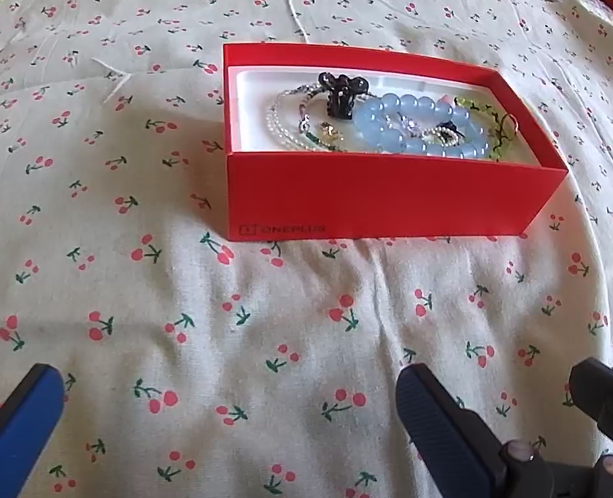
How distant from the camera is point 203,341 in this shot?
15.6 centimetres

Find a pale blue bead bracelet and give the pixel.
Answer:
[422, 125]

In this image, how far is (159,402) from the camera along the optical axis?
139 millimetres

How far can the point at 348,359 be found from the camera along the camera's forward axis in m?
0.167

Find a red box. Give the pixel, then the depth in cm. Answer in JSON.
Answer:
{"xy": [380, 202], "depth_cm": 17.8}

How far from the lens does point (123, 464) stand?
0.400ft

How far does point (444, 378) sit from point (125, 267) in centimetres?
15.3

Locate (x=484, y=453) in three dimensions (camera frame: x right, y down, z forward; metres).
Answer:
(0.039, 0.041, 0.069)

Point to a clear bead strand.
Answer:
[285, 122]

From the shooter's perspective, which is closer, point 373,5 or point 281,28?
point 281,28

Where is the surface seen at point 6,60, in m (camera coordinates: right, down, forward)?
(-0.256, -0.175, 0.249)

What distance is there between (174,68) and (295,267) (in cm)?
17.2

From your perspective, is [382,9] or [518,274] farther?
[382,9]

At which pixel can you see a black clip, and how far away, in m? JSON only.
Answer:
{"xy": [341, 92], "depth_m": 0.188}

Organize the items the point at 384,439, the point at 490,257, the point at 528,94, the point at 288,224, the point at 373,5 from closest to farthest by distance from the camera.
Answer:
the point at 384,439 < the point at 288,224 < the point at 490,257 < the point at 528,94 < the point at 373,5

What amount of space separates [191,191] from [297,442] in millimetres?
127

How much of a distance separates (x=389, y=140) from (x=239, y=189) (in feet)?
0.247

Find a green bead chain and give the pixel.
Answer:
(499,127)

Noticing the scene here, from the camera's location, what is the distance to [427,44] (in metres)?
0.308

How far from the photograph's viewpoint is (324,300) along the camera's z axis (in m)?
0.180

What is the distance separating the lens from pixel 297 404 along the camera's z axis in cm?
15.4

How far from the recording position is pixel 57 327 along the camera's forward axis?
0.480ft
